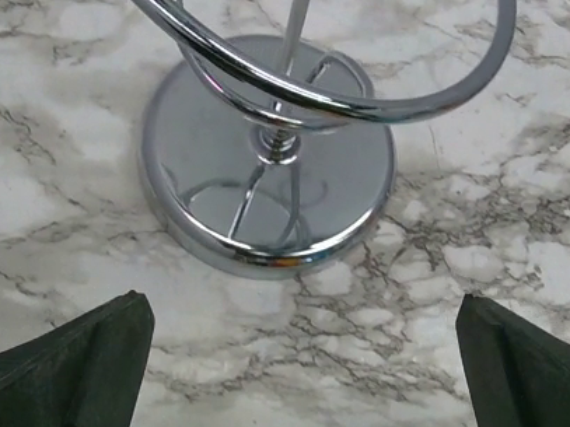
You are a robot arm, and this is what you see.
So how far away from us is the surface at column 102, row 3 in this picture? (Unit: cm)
34.3 cm from the camera.
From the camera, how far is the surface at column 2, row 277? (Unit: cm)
Maybe 28.2 cm.
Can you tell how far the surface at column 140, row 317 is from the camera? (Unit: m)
The depth is 0.152 m.
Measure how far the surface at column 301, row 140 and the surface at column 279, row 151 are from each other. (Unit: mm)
Estimated: 17 mm.
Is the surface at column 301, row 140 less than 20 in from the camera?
Yes.
